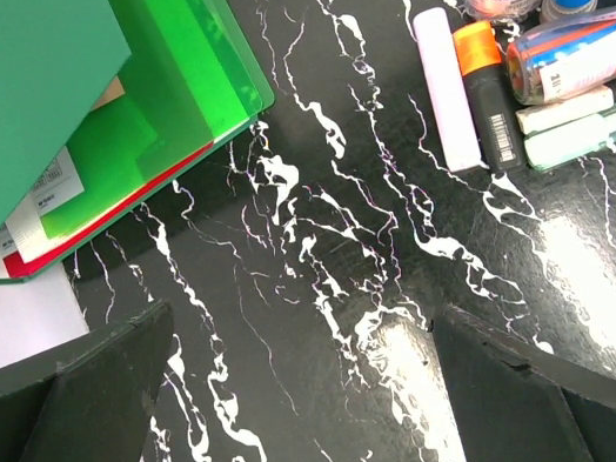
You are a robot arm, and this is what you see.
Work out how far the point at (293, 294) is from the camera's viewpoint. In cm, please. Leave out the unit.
36.9

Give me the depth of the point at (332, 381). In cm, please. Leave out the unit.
35.3

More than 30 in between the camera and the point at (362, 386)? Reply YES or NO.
NO

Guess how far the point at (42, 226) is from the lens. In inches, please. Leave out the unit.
16.9

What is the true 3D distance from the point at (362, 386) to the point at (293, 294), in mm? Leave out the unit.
89

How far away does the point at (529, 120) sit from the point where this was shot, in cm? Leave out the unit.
30.6

